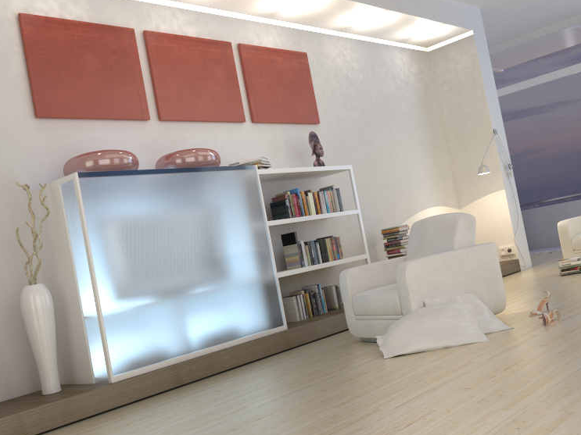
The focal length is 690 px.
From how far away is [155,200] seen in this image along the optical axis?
5.01 meters

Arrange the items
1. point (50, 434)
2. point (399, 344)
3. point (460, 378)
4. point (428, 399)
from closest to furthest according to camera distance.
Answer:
point (428, 399) < point (460, 378) < point (50, 434) < point (399, 344)

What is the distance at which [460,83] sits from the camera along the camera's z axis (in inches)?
365

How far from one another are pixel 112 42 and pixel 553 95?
1206 cm

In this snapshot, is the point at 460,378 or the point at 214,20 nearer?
the point at 460,378

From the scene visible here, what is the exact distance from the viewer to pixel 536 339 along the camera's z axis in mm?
4075

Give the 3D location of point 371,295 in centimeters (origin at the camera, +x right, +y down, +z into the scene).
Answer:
(60, 58, 510)

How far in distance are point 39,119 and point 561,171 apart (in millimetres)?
12711

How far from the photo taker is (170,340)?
193 inches

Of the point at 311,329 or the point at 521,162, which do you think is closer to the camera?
the point at 311,329

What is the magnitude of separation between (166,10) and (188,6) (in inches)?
11.0

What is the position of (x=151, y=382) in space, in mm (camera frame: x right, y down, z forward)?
(-934, 1109, 4691)

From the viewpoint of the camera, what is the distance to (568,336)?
3984mm

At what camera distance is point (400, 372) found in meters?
3.89

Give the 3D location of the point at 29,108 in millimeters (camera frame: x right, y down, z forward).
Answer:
(-1920, -806, 5179)

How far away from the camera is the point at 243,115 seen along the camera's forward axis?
6710 mm

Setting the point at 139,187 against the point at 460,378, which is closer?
the point at 460,378

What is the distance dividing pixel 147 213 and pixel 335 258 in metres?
2.37

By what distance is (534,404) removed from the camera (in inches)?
107

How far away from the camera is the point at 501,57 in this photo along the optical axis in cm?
1214

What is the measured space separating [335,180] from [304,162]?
0.51m

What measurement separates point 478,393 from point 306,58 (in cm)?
519

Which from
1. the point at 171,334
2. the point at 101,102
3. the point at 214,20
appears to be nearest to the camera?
the point at 171,334
